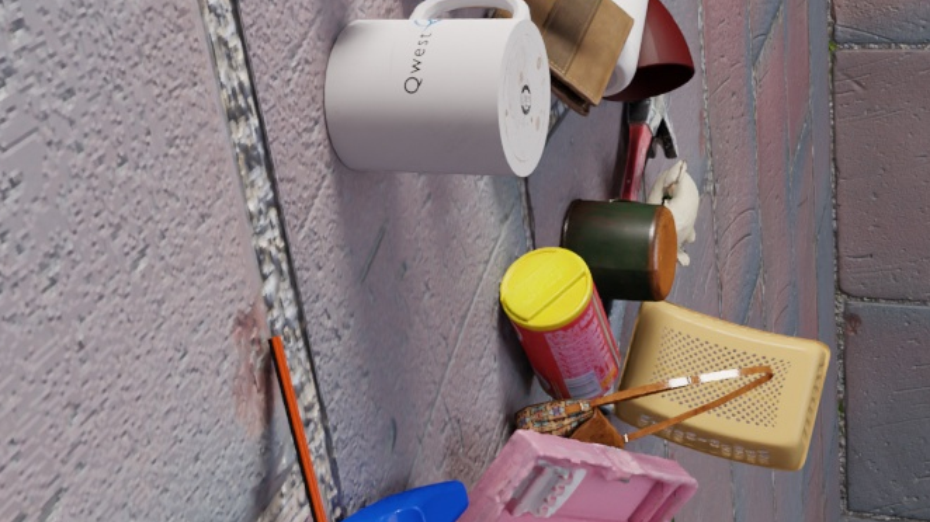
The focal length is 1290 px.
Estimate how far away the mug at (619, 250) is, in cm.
109.3
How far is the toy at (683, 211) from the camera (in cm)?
118.7
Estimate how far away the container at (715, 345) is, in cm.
120.4
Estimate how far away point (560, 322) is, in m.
0.924
